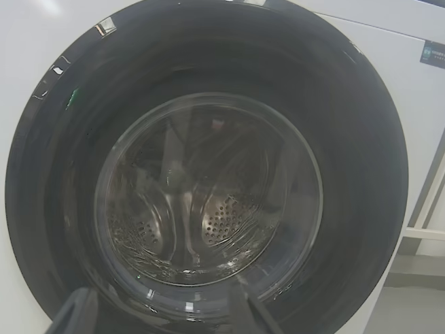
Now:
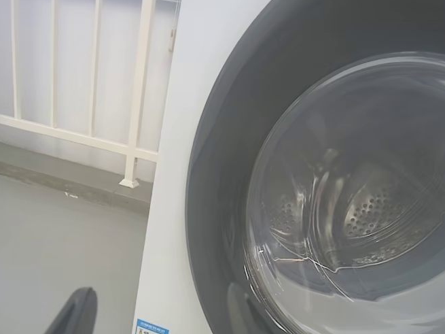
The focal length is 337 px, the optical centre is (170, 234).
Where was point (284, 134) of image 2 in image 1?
[117, 155]
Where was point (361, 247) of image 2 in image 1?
[220, 252]
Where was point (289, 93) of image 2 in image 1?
[111, 111]
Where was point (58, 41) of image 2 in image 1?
out of view
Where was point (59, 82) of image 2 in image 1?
out of view
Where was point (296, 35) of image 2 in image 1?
[101, 46]
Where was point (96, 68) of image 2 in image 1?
out of view
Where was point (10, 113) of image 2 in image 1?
out of view
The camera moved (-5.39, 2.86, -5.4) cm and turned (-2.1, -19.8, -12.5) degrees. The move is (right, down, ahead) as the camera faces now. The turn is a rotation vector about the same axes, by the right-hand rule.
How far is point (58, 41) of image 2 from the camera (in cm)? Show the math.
In image 1: out of view, so can't triangulate
Depth by eye ≈ 118.6 cm
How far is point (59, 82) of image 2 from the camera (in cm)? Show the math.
In image 1: out of view, so can't triangulate
Depth by eye ≈ 125.8 cm
